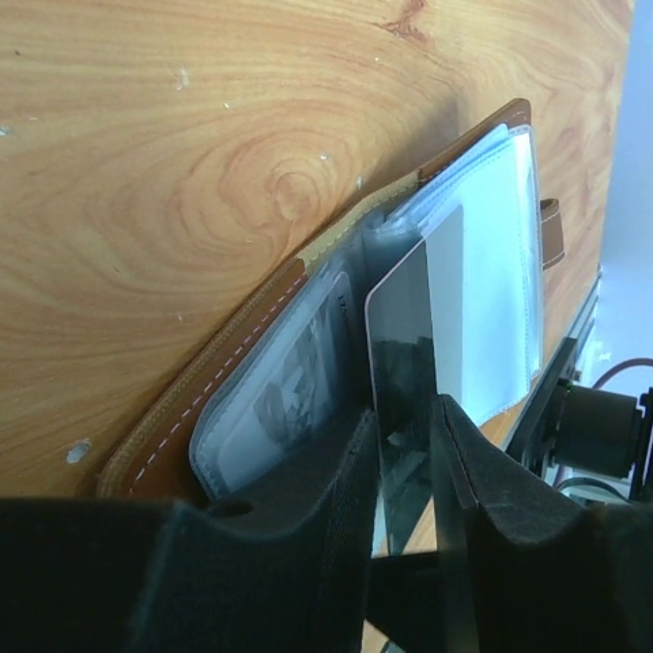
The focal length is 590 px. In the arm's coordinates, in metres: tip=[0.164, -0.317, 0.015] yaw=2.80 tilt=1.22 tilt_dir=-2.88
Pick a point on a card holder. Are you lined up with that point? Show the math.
Card holder: at (146, 472)
Going straight down, the gripper lands at: (400, 405)
Offset right in the image ≈ -0.070 m
Offset up in the image ≈ 0.015 m, ignoring height (the point only appears below the landing spot because of the viewpoint)
Image right, in the arm's axes = (cos(yaw), sin(yaw)) = (cos(2.80), sin(2.80)) = (-0.942, 0.335)
Image up, in the arm's axes = (-sin(yaw), cos(yaw)) = (-0.335, -0.942)
Move = offset right × image right + offset up × image up = -0.070 × (-0.942, 0.335) + 0.015 × (-0.335, -0.942) = (0.061, -0.038) m
Target = tip + move = (0.164, -0.317) + (0.061, -0.038) = (0.225, -0.355) m
Distance to move = √(0.061² + (-0.038)²) = 0.072 m
Lined up (within 0.02 m)? 0.072 ≥ 0.02, so no
